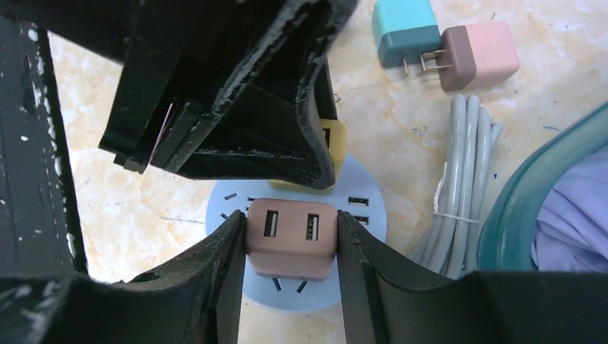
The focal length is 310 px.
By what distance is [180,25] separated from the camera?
0.062m

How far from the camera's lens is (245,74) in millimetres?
71

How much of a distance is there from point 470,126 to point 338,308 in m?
0.146

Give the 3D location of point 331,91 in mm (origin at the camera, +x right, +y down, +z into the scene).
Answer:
(13, -40, 149)

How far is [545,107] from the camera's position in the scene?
0.231 m

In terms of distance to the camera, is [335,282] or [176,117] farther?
[335,282]

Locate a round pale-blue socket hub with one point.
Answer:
[359,223]

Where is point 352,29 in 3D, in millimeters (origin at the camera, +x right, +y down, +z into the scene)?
(39, -119, 253)

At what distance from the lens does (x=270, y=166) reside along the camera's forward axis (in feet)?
0.475

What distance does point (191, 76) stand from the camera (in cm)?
8.8

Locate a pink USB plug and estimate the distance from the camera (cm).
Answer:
[292, 237], 13.0 cm

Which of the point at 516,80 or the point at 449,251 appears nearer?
the point at 449,251

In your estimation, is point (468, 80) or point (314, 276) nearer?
point (314, 276)

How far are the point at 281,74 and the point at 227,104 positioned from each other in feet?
0.053

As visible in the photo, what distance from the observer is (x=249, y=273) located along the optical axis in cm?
16.8

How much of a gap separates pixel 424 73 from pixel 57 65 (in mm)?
306

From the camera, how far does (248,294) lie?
167mm

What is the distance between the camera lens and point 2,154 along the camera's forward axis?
0.806ft

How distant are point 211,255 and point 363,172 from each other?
0.128 m
